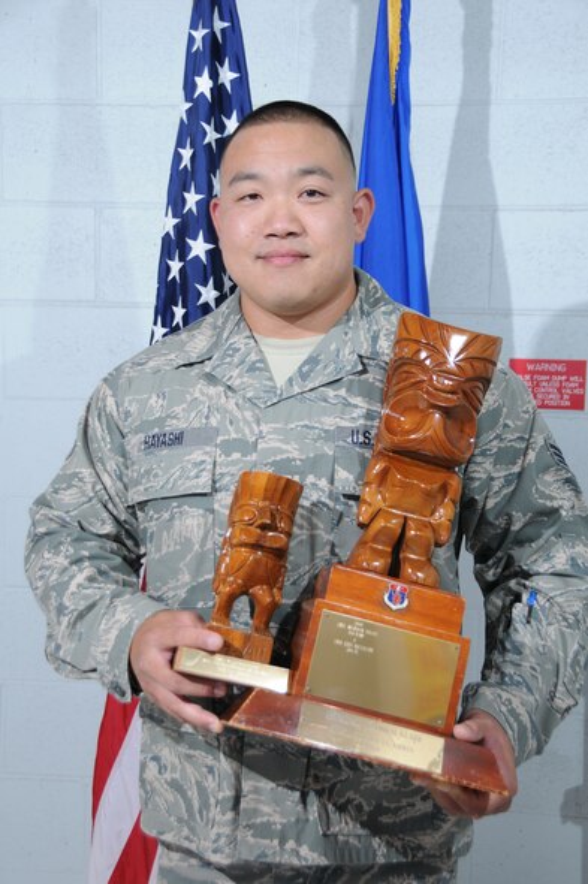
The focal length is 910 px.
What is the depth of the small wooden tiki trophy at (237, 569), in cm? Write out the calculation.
Endpoints: (267, 472), (229, 683)
Actual size: about 22.5 cm
Size in pixels = sqrt((267 - 229)^2 + (683 - 472)^2) = 214 px
Depth = focal length * actual size / size in pixels = 910 * 22.5 / 214 = 95.7 cm
